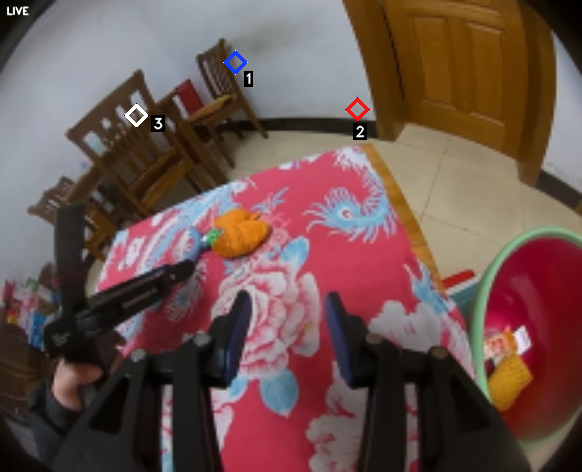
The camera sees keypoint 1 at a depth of 126 cm.
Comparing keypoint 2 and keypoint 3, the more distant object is keypoint 2.
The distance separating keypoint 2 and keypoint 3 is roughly 117 cm.
